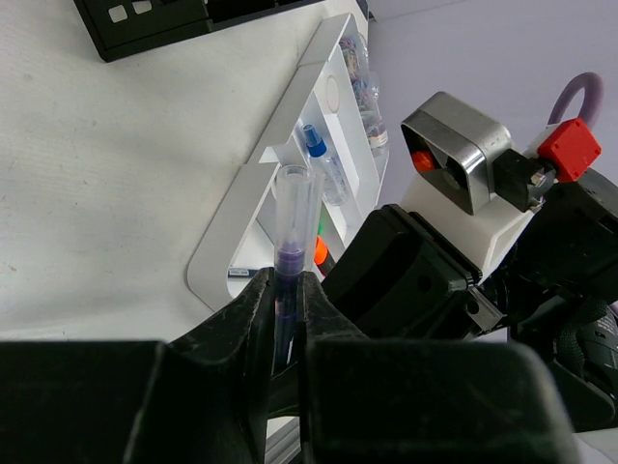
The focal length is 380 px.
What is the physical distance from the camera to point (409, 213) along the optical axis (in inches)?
7.74

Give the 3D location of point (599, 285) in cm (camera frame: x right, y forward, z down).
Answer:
(16.0, 20.1, 2.7)

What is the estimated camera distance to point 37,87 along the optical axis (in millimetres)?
207

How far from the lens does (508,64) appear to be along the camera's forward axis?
2.213 feet

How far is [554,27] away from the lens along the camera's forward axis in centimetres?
64.5

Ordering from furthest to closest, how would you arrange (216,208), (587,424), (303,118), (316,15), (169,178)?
(316,15) > (303,118) > (216,208) > (169,178) > (587,424)

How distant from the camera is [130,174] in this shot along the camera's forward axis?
0.26m

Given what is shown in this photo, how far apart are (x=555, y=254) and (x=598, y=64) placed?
24.42 inches

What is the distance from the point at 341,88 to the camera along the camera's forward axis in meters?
0.53

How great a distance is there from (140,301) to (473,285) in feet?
0.72

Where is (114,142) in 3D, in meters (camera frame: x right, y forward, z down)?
(-0.125, 0.250, -0.062)

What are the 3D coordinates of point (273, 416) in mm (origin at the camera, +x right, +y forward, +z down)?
(-14, 187, 89)

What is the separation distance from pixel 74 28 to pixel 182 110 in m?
0.09

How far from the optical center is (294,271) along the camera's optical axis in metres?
0.14

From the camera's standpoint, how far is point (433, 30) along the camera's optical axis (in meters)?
0.74

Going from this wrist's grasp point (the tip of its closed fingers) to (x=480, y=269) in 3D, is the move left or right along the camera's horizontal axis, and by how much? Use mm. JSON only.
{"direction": "right", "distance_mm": 87}

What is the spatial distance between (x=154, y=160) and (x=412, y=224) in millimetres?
196

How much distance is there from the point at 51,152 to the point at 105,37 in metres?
0.08

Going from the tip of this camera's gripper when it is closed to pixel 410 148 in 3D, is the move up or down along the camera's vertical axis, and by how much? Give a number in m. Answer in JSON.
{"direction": "up", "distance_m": 0.058}

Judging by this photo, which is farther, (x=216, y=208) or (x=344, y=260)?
(x=216, y=208)

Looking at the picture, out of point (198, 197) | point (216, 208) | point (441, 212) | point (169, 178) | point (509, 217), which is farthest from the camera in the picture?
point (216, 208)

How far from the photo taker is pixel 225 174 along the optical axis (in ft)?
1.16

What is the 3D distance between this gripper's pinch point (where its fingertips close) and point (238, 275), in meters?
0.23

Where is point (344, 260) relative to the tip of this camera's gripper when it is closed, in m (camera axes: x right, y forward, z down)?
(0.027, 0.045, -0.004)

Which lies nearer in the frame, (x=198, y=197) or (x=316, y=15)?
(x=198, y=197)

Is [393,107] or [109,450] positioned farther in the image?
[393,107]

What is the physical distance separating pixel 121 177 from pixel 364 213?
44.4 cm
